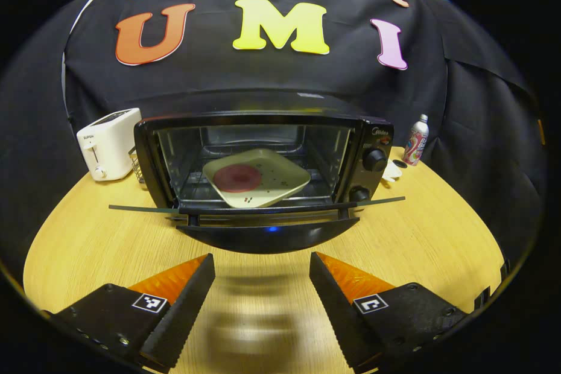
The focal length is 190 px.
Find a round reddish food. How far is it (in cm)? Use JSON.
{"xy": [237, 177], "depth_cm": 28.6}
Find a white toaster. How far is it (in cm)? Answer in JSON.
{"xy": [107, 138], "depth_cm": 29.4}
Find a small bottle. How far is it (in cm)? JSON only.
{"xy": [420, 130], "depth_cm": 39.7}
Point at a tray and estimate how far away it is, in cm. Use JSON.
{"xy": [286, 177], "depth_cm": 28.6}
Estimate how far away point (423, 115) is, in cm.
38.6
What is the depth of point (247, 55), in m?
0.472
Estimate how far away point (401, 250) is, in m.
0.232
